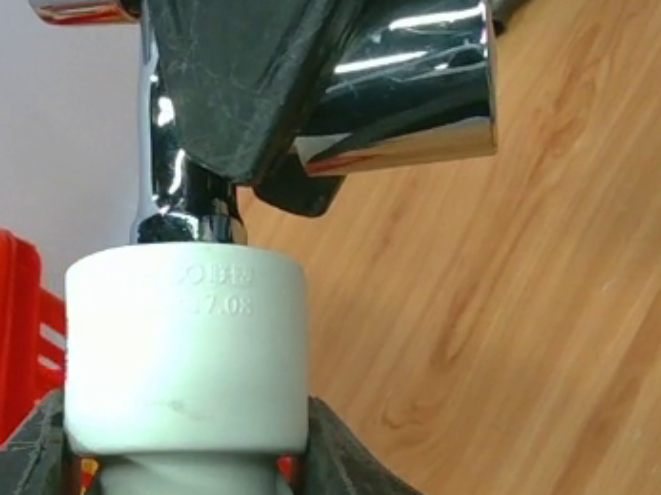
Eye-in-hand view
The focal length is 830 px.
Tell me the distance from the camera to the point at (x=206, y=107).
11.8 cm.
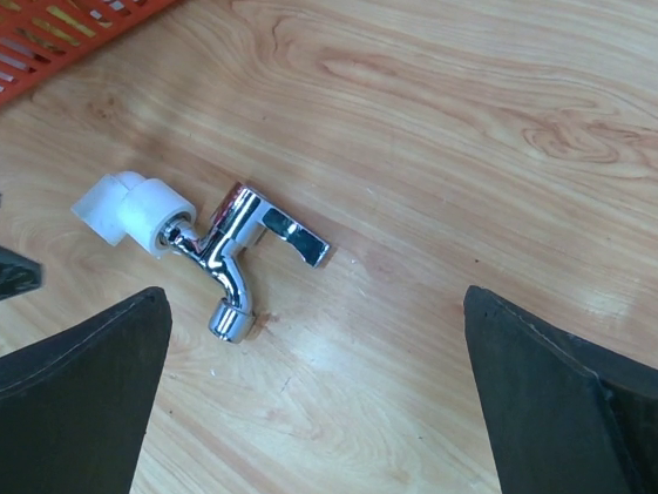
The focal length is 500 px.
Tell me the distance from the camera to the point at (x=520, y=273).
25.5 cm.
